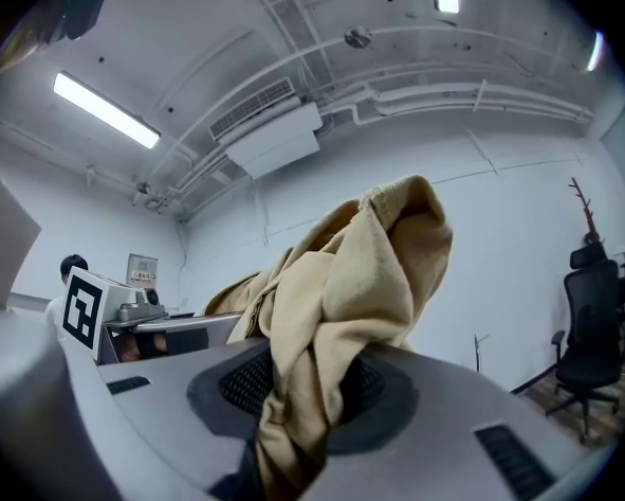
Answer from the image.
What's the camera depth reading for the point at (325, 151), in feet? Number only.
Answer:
5.8
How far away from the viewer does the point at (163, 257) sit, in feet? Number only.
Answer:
6.4
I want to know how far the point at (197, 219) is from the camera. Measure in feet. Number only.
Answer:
7.8
